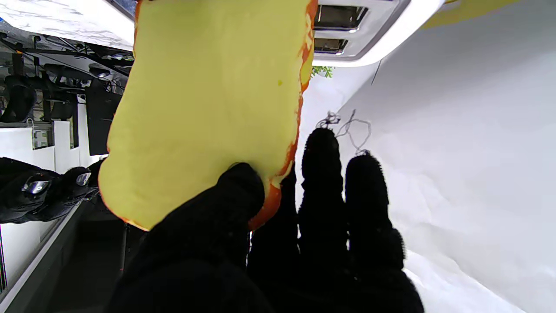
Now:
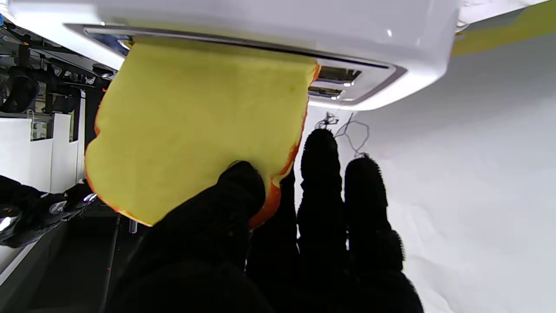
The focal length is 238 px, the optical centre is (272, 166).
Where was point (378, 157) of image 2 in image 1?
[379, 131]
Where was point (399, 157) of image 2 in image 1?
[401, 129]
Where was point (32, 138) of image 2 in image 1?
[34, 147]
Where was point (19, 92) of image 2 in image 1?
[17, 102]
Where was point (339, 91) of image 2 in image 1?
[344, 42]
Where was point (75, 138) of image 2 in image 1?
[76, 144]
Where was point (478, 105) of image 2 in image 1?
[477, 68]
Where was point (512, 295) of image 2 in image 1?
[519, 249]
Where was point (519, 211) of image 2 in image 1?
[521, 167]
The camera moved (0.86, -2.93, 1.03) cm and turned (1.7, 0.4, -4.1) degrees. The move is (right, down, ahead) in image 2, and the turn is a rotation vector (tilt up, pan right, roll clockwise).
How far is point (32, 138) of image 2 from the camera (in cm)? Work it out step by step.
In image 1: (34, 147)
Lens distortion: small
With the camera's turn undone = (34, 147) rotated by (-1.7, -0.4, 4.1) degrees = (33, 137)
Shift in x = 33 - 32 = 1 px, too small to triangulate
Depth by eye ≈ 370.7 cm
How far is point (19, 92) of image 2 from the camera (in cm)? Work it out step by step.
In image 1: (17, 102)
Lens distortion: too large to triangulate
Depth by eye ≈ 307.4 cm
